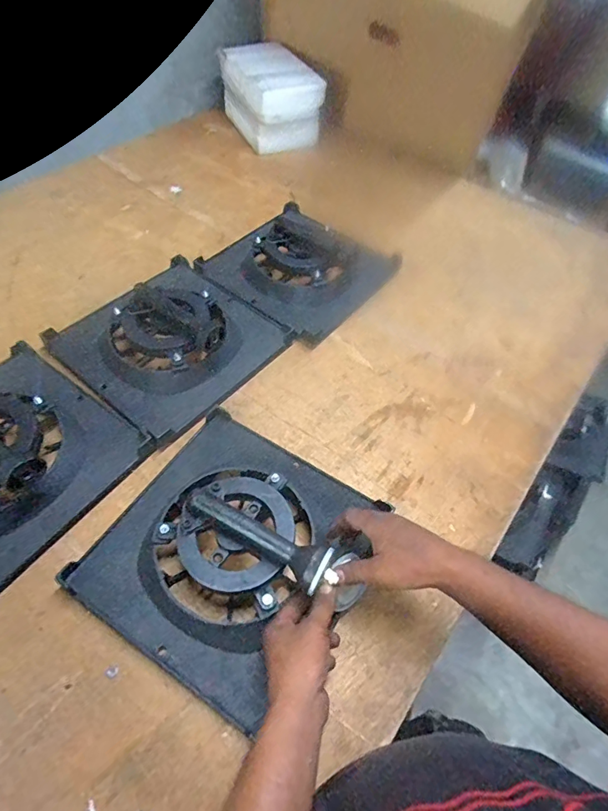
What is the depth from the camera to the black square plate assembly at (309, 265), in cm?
84.0
